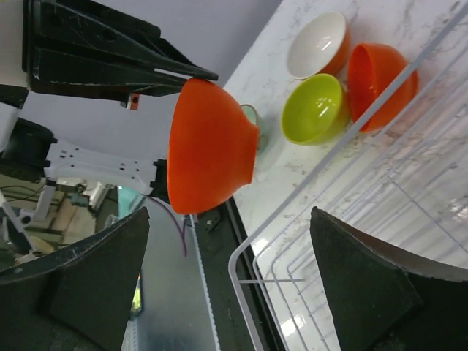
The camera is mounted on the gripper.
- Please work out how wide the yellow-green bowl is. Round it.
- It measures about 11 cm.
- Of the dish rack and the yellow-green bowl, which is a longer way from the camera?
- The yellow-green bowl is deeper.
